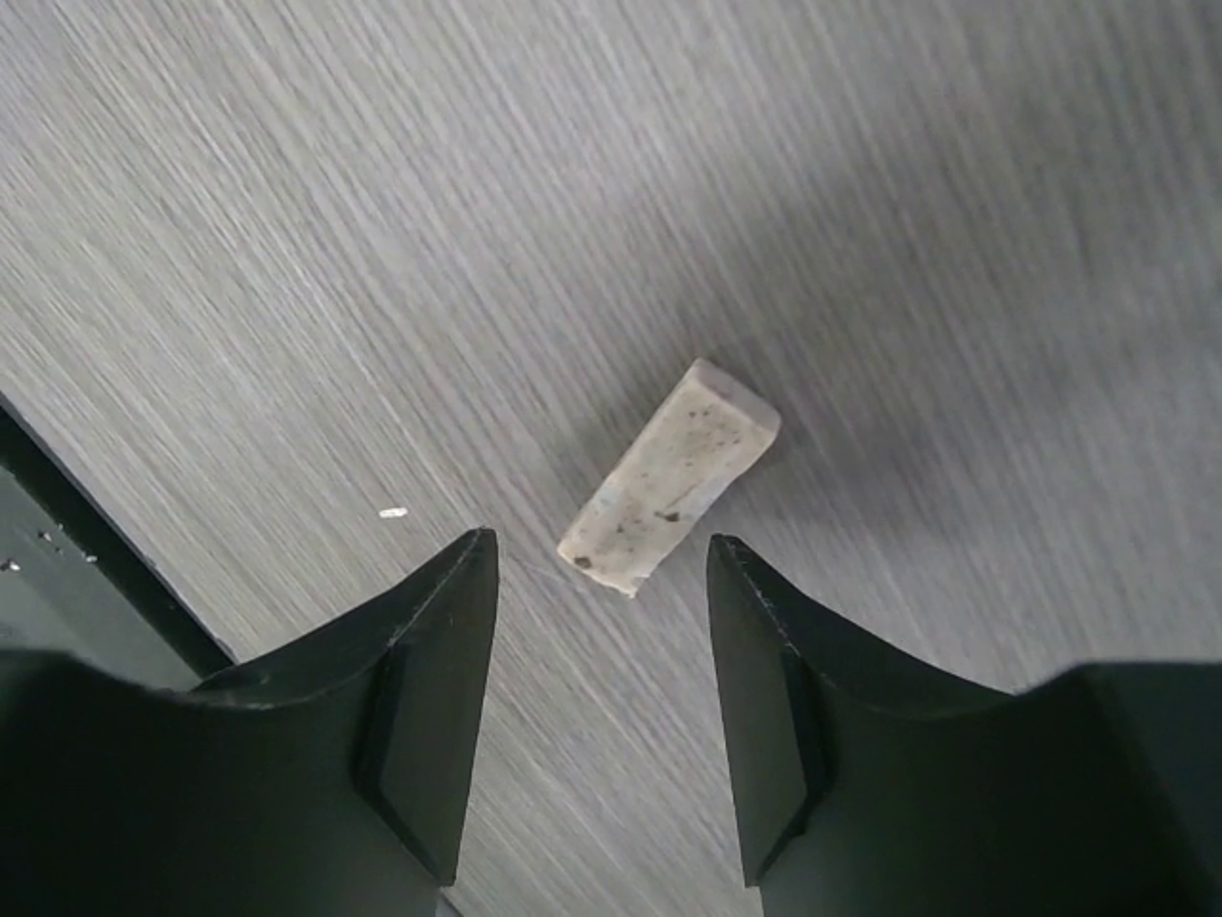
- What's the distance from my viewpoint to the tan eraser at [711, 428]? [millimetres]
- approx. 143 mm
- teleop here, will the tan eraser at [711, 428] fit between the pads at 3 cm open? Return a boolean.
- true
